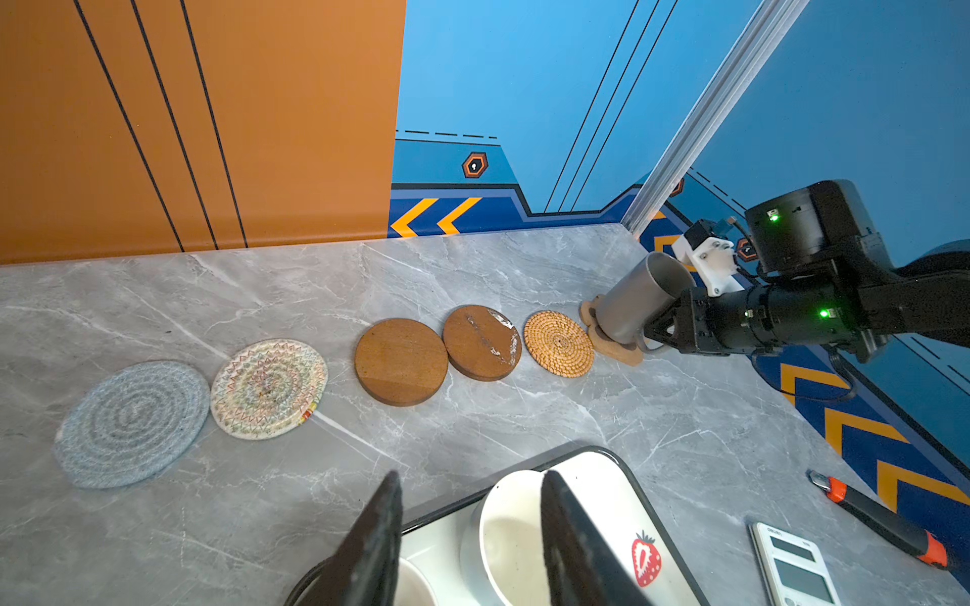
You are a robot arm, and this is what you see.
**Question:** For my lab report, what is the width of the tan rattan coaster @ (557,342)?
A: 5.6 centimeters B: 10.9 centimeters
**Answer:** B

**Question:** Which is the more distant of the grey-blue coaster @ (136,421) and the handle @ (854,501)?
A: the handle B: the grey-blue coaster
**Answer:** A

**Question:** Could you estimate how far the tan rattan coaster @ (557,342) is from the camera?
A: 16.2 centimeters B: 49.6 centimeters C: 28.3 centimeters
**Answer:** B

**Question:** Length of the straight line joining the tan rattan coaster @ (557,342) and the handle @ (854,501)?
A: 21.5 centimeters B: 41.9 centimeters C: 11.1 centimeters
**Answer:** B

